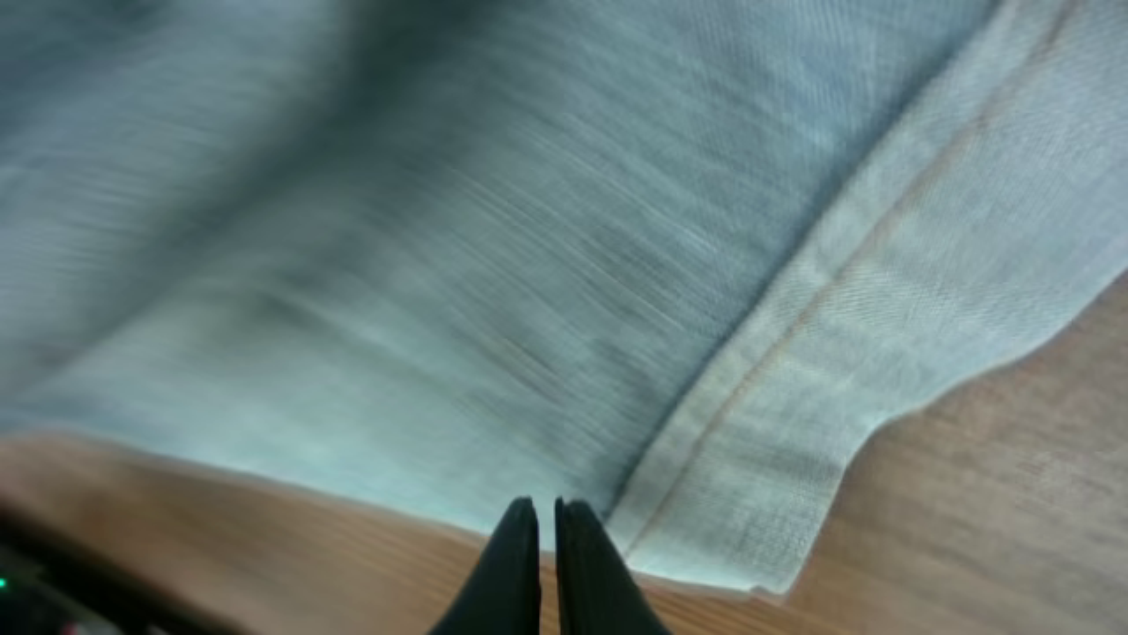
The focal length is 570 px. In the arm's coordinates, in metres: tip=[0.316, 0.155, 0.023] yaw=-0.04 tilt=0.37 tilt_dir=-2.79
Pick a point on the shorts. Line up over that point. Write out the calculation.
Shorts: at (441, 230)
Spot straight below the gripper: (616, 390)
Offset right in the image ≈ -0.040 m
Offset up in the image ≈ 0.030 m
Image right, in the arm's axes = (cos(yaw), sin(yaw)) = (cos(-0.04), sin(-0.04)) = (0.999, -0.040)
Image up, in the arm's axes = (-sin(yaw), cos(yaw)) = (0.040, 0.999)
Move = offset right × image right + offset up × image up = -0.040 × (0.999, -0.040) + 0.030 × (0.040, 0.999) = (-0.039, 0.032) m
Target = tip + move = (0.316, 0.155) + (-0.039, 0.032) = (0.277, 0.187) m
Length of the move = √((-0.039)² + 0.032²) = 0.050 m
Lined up to begin with (within 0.02 m)? 0.050 ≥ 0.02, so no
